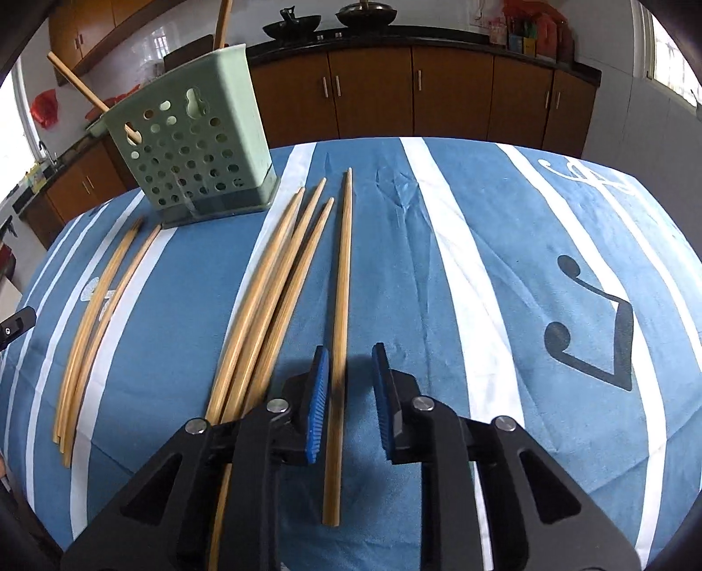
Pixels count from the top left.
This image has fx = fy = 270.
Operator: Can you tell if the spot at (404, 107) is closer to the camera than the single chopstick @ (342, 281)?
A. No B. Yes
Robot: A
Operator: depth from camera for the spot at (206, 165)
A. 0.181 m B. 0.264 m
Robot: A
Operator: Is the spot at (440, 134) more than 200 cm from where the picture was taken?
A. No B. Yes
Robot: A
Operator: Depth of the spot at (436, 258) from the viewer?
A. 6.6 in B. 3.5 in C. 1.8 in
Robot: A
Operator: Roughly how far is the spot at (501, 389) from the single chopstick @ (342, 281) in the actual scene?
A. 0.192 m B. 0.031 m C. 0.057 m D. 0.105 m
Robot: D
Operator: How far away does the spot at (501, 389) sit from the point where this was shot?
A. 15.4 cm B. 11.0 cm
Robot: B
